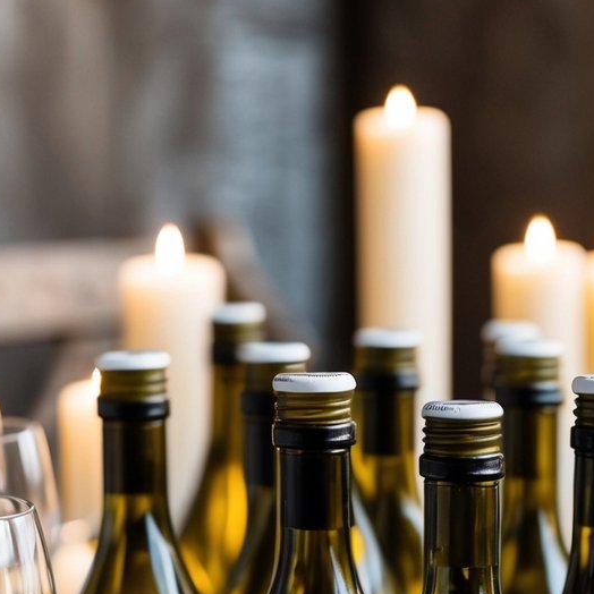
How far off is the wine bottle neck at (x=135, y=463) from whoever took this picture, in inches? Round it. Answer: I'd estimate 46 inches.
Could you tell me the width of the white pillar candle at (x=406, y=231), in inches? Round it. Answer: Around 2 inches, I'd say.
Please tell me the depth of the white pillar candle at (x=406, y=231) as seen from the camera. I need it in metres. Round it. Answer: Around 1.39 metres.
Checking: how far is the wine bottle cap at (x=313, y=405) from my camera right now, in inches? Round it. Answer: Estimated at 41 inches.
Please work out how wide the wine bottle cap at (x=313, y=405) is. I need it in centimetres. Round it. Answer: Something like 3 centimetres.
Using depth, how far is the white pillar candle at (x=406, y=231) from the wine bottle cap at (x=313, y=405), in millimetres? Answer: It's about 358 millimetres.
